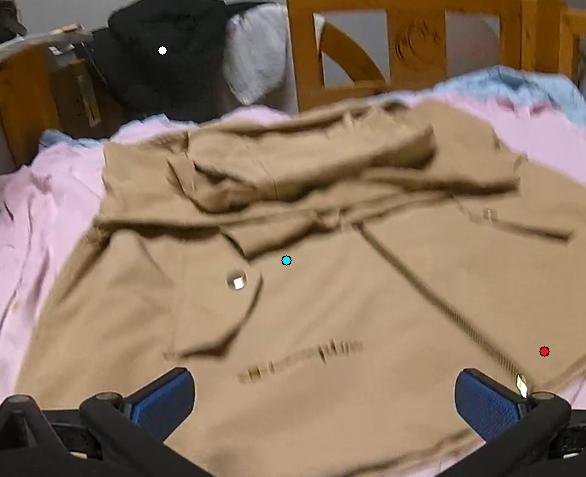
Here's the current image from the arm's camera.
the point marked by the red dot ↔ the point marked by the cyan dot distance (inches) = 8.1
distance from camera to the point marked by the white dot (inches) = 33.5
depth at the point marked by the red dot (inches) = 8.2
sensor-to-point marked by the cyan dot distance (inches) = 12.9
